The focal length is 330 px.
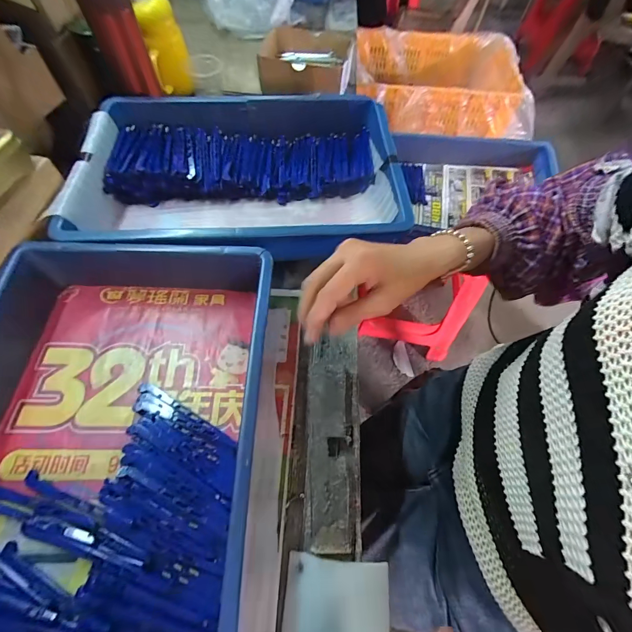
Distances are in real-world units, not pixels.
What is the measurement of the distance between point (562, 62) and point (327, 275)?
2062 millimetres

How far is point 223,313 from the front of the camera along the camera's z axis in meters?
0.413

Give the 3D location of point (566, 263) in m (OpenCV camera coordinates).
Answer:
(0.258, -0.054, 0.337)

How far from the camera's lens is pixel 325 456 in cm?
33.1

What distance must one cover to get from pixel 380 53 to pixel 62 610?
1.390 m

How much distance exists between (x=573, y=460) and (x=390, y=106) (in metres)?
0.956

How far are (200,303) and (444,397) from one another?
35.9 centimetres

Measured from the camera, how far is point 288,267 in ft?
1.458

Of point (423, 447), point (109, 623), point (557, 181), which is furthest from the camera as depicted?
point (423, 447)

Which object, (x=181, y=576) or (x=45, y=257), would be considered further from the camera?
(x=45, y=257)

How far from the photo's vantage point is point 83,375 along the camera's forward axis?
37.1cm

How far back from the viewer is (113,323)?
1.309ft

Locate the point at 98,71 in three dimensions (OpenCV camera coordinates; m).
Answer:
(-0.379, -0.426, 0.571)

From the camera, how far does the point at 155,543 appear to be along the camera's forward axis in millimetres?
292

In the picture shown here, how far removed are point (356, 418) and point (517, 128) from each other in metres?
1.029

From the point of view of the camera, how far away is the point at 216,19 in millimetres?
692

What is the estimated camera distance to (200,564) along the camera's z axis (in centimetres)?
29.0

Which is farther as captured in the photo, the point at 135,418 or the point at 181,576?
the point at 135,418

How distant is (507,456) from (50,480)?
17.23 inches

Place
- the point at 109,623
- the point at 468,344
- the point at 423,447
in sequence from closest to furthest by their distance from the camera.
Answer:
1. the point at 109,623
2. the point at 423,447
3. the point at 468,344

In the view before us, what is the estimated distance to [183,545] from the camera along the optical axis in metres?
0.295

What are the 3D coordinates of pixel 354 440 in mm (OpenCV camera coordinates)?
(41, 135, 354)

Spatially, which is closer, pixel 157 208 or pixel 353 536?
pixel 353 536
